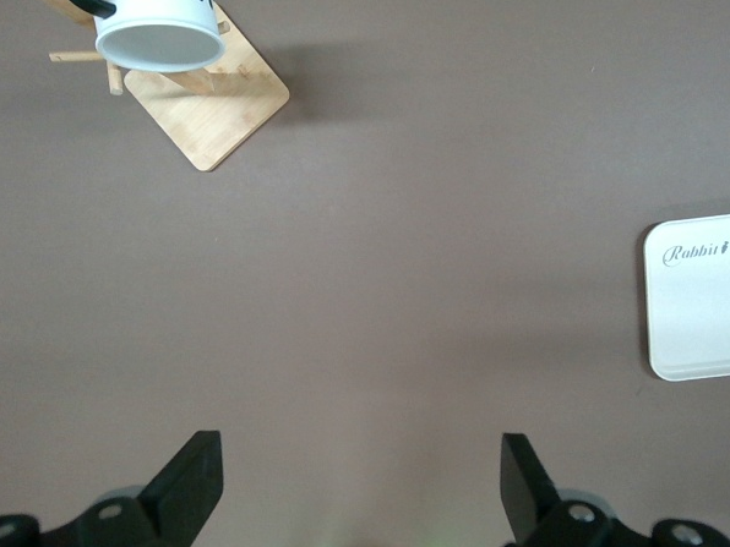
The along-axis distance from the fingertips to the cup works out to 19.5 centimeters.
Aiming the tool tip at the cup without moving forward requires 15.8 centimeters to the left and 22.8 centimeters up.
